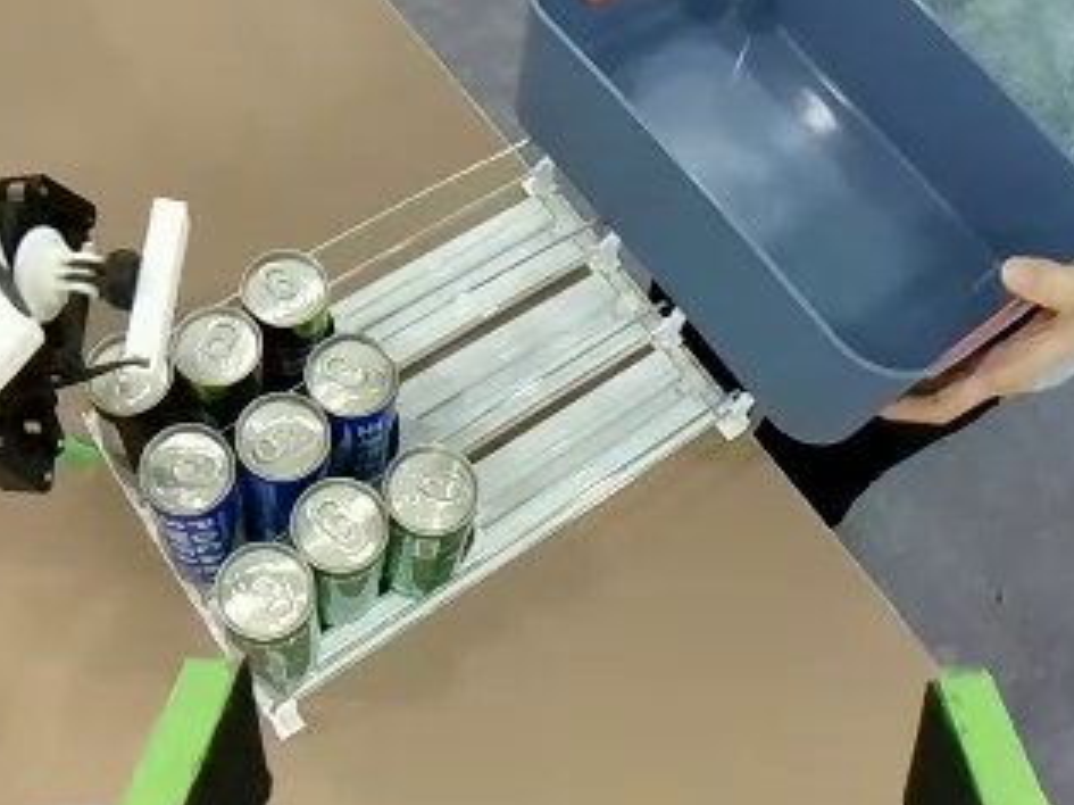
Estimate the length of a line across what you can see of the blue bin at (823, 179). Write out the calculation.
Physical size ~ 20.6 cm
Edges: (638, 258), (928, 13)
Apparent size = sqrt((928 - 638)**2 + (258 - 13)**2) = 380 px
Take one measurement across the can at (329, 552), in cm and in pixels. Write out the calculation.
Physical size ~ 4.4 cm
Edges: (298, 552), (383, 552)
Apparent size = 383 - 298 = 85 px
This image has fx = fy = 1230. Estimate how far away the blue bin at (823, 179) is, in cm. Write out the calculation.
Distance from the camera = focal length * physical size / apparent size = 1230 * 20.6 / 380 = 66.7 cm
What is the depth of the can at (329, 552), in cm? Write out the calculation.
Distance from the camera = focal length * physical size / apparent size = 1230 * 4.4 / 85 = 63.7 cm
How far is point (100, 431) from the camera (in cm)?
74.8
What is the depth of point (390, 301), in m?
0.845
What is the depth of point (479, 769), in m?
0.715
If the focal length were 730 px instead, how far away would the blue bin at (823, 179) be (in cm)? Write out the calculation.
Distance from the camera = focal length * physical size / apparent size = 730 * 20.6 / 380 = 39.6 cm
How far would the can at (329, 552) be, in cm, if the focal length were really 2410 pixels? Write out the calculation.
Distance from the camera = focal length * physical size / apparent size = 2410 * 4.4 / 85 = 124.8 cm
